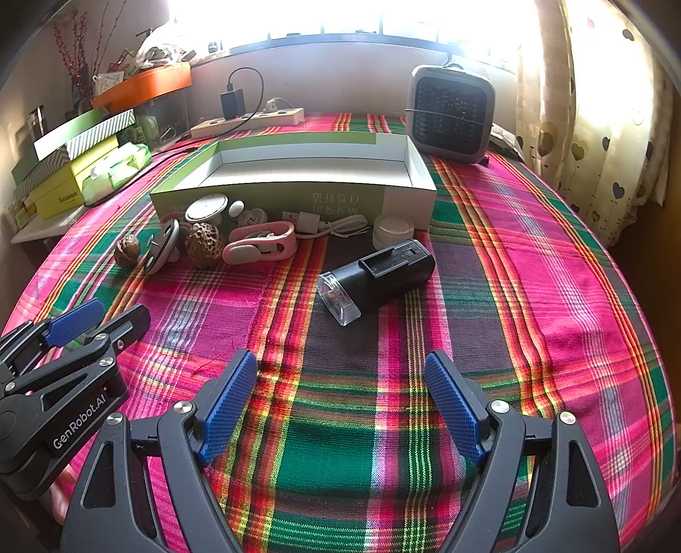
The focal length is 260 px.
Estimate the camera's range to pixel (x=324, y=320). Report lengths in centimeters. 13.9 centimeters
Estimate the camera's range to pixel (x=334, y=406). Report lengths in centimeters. 10.7 centimeters
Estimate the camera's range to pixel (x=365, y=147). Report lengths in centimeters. 27.6 centimeters
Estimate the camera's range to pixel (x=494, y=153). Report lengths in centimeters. 37.3 centimeters
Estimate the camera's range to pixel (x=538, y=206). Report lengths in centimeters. 23.8 centimeters
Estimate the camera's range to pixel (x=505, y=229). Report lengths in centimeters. 20.0 centimeters
